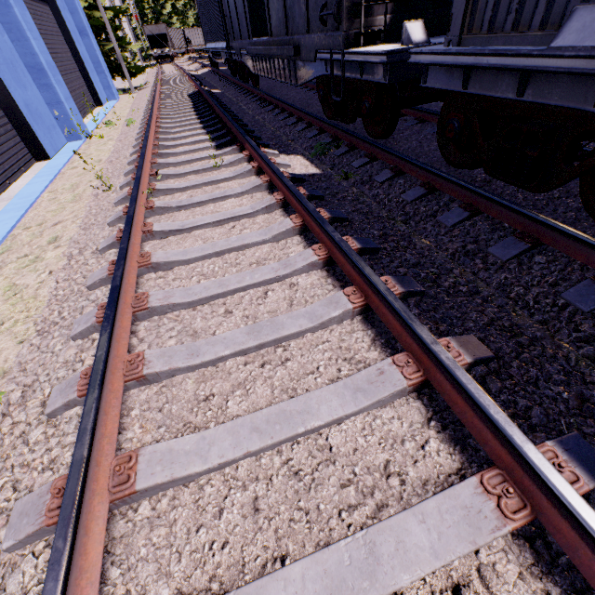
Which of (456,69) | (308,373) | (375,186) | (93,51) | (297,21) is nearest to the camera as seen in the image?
(308,373)

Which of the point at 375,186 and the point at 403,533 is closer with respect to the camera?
the point at 403,533

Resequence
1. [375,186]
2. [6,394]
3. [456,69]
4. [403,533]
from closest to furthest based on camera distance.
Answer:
[403,533]
[6,394]
[456,69]
[375,186]

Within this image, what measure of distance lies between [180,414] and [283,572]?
1.09 meters

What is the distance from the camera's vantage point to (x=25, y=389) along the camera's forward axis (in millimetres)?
2389

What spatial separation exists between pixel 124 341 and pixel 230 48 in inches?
567

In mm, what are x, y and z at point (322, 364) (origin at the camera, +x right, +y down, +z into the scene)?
(182, 497, 2195)

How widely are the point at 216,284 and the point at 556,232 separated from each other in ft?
10.8

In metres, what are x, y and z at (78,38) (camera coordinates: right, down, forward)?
(-10.56, -12.48, 14.34)

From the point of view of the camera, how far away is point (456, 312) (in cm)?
248

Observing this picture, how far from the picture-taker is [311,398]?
6.31 feet

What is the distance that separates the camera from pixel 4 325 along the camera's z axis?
3047mm

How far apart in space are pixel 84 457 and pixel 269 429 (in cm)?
97

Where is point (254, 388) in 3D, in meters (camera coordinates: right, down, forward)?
(-0.31, 0.64, 2.10)

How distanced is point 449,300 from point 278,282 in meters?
1.58

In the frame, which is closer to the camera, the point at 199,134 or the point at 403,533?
the point at 403,533

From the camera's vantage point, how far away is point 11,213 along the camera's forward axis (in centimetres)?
526

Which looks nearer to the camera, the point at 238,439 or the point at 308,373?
the point at 238,439

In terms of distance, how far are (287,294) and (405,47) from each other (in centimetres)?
382

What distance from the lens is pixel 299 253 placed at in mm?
3098

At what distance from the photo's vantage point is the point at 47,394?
2.28 meters

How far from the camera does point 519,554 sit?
4.41ft

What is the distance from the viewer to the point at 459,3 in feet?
10.2
